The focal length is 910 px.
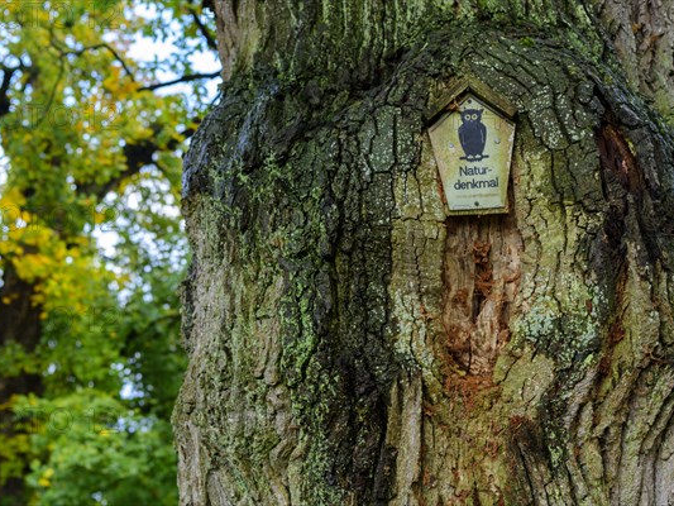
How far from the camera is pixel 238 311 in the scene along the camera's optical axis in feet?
9.80

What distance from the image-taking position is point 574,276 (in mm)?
2739

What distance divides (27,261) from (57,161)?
1.46 m

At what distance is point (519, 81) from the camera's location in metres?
2.91

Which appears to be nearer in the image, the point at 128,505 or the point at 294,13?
the point at 294,13

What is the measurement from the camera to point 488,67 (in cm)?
295

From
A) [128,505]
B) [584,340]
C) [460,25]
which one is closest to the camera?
[584,340]

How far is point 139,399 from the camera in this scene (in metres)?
10.1

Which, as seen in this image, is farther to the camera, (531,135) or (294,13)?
(294,13)

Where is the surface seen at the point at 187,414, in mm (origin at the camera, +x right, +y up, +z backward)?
(-510, -551, -3098)

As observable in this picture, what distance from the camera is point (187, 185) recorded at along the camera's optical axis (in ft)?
10.6

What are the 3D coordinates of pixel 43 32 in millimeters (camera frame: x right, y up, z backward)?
(-3151, 2370, -9713)

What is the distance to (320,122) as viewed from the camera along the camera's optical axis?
121 inches

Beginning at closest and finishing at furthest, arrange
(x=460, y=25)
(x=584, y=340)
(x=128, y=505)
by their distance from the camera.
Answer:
(x=584, y=340), (x=460, y=25), (x=128, y=505)

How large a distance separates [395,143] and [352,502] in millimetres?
1121

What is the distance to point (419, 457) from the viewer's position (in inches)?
108

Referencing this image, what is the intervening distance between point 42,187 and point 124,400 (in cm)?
261

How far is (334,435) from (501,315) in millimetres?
638

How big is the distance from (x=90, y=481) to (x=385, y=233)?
21.3 ft

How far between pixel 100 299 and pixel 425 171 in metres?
8.40

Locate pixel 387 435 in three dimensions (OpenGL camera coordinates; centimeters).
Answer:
(15, -56, -279)

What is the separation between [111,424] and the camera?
8.95m
